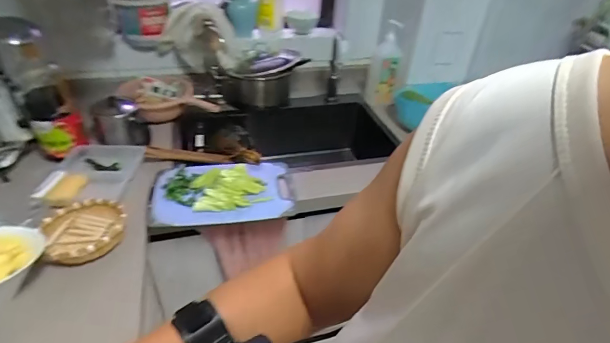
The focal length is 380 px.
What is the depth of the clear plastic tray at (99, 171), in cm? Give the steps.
Edge pixels: (31, 197), (145, 147)
Physical size ~ 29.6 cm
Apparent size = sqrt((145 - 31)**2 + (197 - 147)**2) = 124 px
Distance from the camera = focal length * physical size / apparent size = 380 * 29.6 / 124 = 90.7 cm
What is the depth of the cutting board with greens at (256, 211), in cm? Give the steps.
Edge pixels: (150, 201), (289, 192)
Physical size ~ 33.3 cm
Apparent size = sqrt((289 - 150)**2 + (201 - 192)**2) = 139 px
Distance from the camera = focal length * physical size / apparent size = 380 * 33.3 / 139 = 91.0 cm
